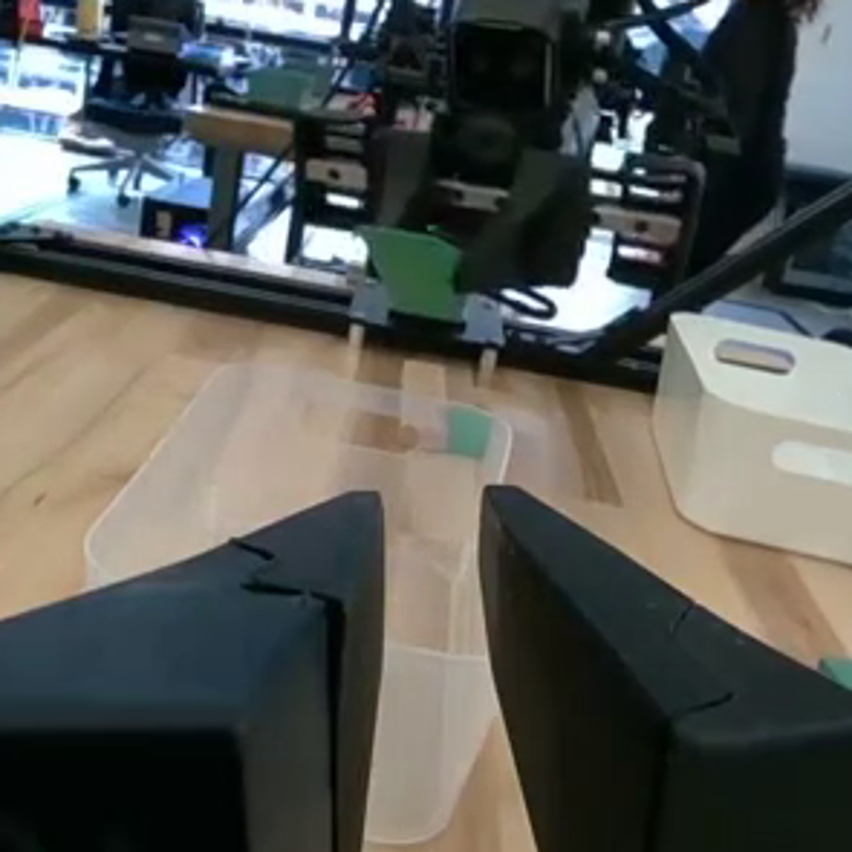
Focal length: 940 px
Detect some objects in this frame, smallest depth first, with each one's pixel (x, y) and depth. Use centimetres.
1. translucent plastic bin: [255, 446]; 55.3 cm
2. green block: [469, 431]; 60.5 cm

